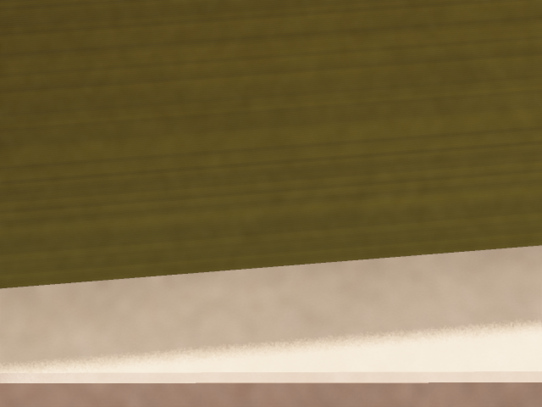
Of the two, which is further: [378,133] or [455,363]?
[378,133]

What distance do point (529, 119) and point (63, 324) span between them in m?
0.160

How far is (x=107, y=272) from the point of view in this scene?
10.55 inches

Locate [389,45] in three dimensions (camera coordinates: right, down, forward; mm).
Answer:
(36, -48, 245)

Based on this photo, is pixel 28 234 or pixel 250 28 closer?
pixel 250 28

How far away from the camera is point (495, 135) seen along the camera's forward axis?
258 mm

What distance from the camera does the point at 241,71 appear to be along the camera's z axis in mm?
246

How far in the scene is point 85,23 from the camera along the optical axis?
23.7 cm

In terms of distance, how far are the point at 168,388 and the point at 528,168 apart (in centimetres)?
13.6

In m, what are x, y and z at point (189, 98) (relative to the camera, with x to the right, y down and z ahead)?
(-0.025, -0.032, 0.248)

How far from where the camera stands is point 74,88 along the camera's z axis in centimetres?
24.4

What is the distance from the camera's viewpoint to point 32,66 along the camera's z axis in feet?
0.791

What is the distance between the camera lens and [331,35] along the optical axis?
24.3cm

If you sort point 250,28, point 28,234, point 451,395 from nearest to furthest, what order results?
point 451,395
point 250,28
point 28,234

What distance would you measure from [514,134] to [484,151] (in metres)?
0.011

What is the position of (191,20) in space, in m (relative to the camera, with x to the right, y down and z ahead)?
(-0.024, -0.054, 0.239)

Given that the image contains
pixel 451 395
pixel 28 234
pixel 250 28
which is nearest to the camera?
pixel 451 395

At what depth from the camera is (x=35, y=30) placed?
0.237 metres

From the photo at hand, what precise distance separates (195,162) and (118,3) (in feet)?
0.177

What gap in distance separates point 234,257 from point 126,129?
0.056m

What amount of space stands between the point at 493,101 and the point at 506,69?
11 mm

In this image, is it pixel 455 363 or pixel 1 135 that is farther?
pixel 1 135

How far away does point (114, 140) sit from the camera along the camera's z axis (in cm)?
25.1
